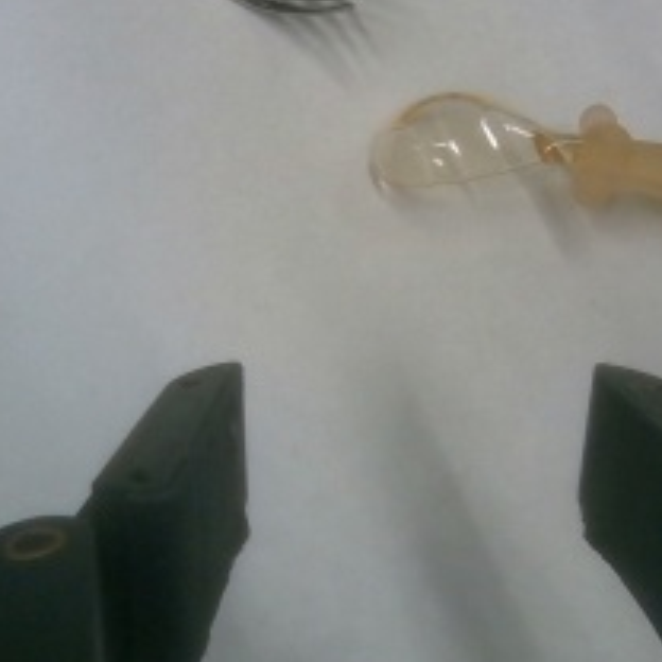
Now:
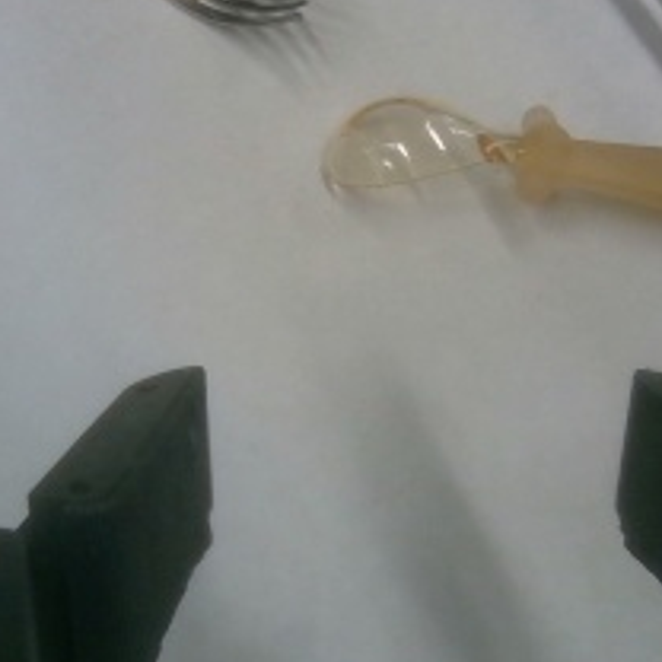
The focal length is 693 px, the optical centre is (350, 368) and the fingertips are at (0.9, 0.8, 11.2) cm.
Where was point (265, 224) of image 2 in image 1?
[310, 221]
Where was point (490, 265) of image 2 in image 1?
[543, 270]
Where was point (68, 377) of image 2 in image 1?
[106, 372]
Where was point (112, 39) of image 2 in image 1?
[156, 26]
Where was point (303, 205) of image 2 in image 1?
[350, 203]
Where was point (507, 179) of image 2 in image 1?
[563, 181]
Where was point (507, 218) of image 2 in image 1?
[562, 220]
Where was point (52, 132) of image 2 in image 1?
[94, 121]
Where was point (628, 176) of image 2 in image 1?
out of view
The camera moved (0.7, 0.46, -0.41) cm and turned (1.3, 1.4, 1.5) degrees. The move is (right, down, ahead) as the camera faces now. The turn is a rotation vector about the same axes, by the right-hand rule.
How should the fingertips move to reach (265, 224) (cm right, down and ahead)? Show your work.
In image 1: (310, 221)
Lens distortion: small
Without the rotation = (310, 221) rotated by (-1.3, -1.4, -1.5) degrees = (290, 238)
Disparity in x = 290 - 265 = 25 px
Pixels from centre = 290 - 350 = -60 px
Depth = (focal length × move right - pixels from centre × move ahead) / disparity = (693 × 0.7 - (-60) × (-0.41)) / 25 = (485.1 - 24.6) / 25 = 460.5 / 25 = 18.4 cm
Right of the camera = (x - centre x) × depth / focal length = (265 - 350) × 18.4 / 693 = -2.3 cm
Down from the camera = (y - centre y) × depth / focal length = (224 - 368) × 18.4 / 693 = -3.8 cm
From the fingertips = (right, down, depth) - fingertips = (-2.3, -3.8, 18.4) - (0.9, 0.8, 11.2) = (-3.2, -4.6, 7.2) cm
Between the fingers? no
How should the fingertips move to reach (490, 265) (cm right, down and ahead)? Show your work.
In image 1: (543, 270)
Lens distortion: small
Without the rotation = (543, 270) rotated by (-1.3, -1.4, -1.5) degrees = (522, 282)
Disparity in x = 522 - 490 = 32 px
Pixels from centre = 522 - 350 = 172 px
Depth = (focal length × move right - pixels from centre × move ahead) / disparity = (693 × 0.7 - 172 × (-0.41)) / 32 = (485.1 - (-70.52)) / 32 = 555.62 / 32 = 17.4 cm
Right of the camera = (x - centre x) × depth / focal length = (490 - 350) × 17.4 / 693 = 3.5 cm
Down from the camera = (y - centre y) × depth / focal length = (265 - 368) × 17.4 / 693 = -2.6 cm
From the fingertips = (right, down, depth) - fingertips = (3.5, -2.6, 17.4) - (0.9, 0.8, 11.2) = (2.6, -3.4, 6.2) cm
Between the fingers? no
